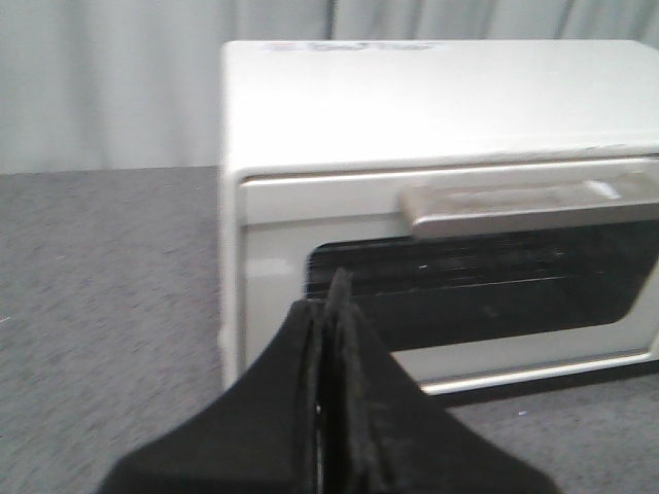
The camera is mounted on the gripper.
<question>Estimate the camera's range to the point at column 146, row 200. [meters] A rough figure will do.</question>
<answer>It's about 0.58 m away.</answer>
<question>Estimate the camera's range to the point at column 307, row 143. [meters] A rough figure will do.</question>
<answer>It's about 0.24 m away.</answer>
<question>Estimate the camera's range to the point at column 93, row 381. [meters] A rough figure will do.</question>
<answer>It's about 0.37 m away.</answer>
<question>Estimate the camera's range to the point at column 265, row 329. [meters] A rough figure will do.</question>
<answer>It's about 0.29 m away.</answer>
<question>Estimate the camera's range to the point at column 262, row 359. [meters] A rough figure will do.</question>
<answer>It's about 0.09 m away.</answer>
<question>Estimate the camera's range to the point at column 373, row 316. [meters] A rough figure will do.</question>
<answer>It's about 0.31 m away.</answer>
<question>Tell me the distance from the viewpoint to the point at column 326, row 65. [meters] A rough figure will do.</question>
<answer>About 0.36 m from the camera.</answer>
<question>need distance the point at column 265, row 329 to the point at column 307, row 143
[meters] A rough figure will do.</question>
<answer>0.11 m</answer>
